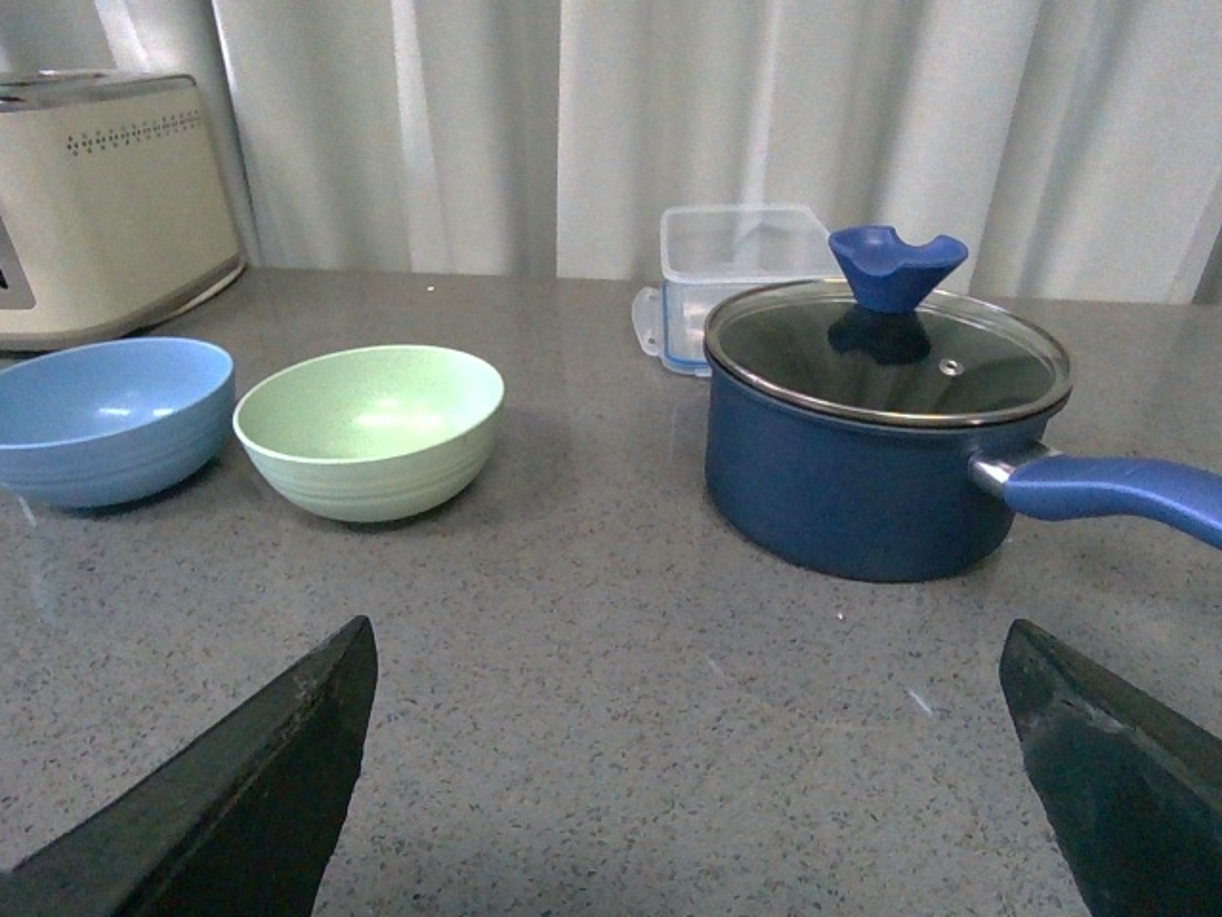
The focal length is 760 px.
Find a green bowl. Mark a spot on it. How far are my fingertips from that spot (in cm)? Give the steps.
Where the fingertips would meet: at (671, 638), depth ≈ 10.0 cm
Green bowl: at (373, 426), depth ≈ 43.3 cm
Forward = object depth − fingertip depth = 43.3 − 10.0 = 33.3 cm
Right of the fingertips ≈ -14.4 cm
Down from the fingertips ≈ -4.6 cm
Distance = √(forward² + right² + down²) = √(33.3² + (-14.4)² + (-4.6)²) = 36.6 cm
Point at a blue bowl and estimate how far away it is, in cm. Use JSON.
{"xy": [111, 415], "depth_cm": 44.2}
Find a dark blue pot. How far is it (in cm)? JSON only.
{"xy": [881, 449], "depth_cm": 29.7}
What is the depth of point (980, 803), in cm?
24.5
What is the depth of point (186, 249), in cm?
64.4
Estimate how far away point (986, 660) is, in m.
0.30
